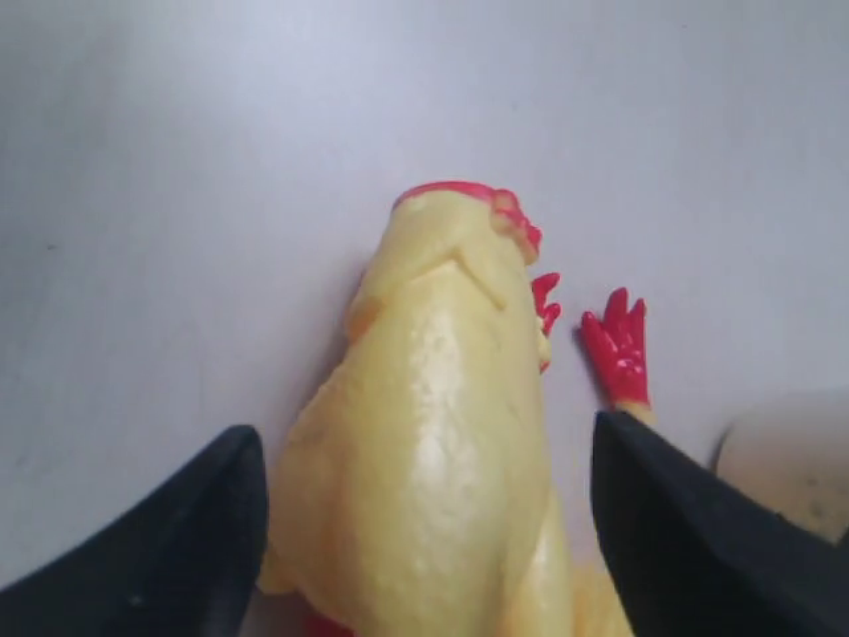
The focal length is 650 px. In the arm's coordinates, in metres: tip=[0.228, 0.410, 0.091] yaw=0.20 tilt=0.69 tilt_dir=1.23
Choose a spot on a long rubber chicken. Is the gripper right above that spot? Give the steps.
Long rubber chicken: pixel (439, 426)
Where the gripper would land: (427, 473)
Error right in the picture ≈ 0.004 m
Error up in the picture ≈ 0.008 m
Picture right, in the arm's axes = (cos(yaw), sin(yaw)) = (cos(0.20), sin(0.20)) = (0.980, 0.199)
Picture up, in the arm's axes = (-sin(yaw), cos(yaw)) = (-0.199, 0.980)
Move = error right × picture right + error up × picture up = 0.004 × (0.980, 0.199) + 0.008 × (-0.199, 0.980) = (0.002, 0.009) m
New position = tip + move = (0.228, 0.410) + (0.002, 0.009) = (0.230, 0.419) m
Distance to move = √(0.002² + 0.009²) = 0.009 m
Lined up (within 0.02 m)? 0.009 < 0.02, so yes
